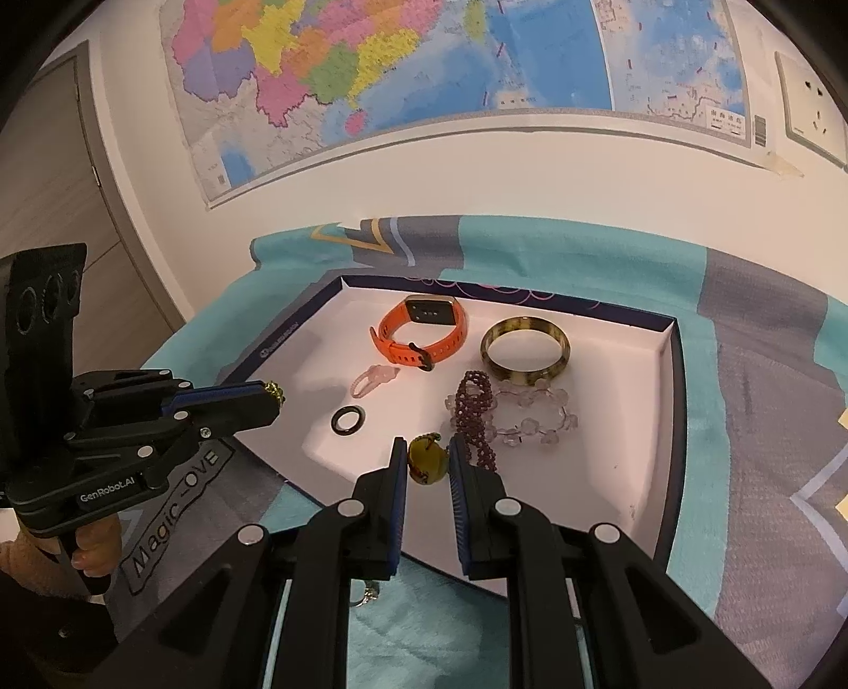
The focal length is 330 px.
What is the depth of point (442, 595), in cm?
12.1
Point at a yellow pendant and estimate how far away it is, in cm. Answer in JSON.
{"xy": [425, 458], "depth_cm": 12.3}
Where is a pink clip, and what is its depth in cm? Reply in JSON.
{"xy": [378, 374], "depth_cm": 22.7}
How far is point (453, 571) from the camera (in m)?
0.129
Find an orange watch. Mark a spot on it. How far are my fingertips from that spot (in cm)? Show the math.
Where the fingertips would meet: pixel (428, 455), depth ≈ 12.9 cm
Orange watch: pixel (434, 309), depth ≈ 25.1 cm
Forward = object depth - fingertip depth = 25.1 - 12.9 = 12.2 cm
Right of the fingertips ≈ 0.6 cm
Down from the fingertips ≈ -8.1 cm
Straight-line distance = √(forward² + right² + down²) = √(12.2² + 0.6² + (-8.1)²) = 14.7 cm
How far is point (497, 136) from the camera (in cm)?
24.7
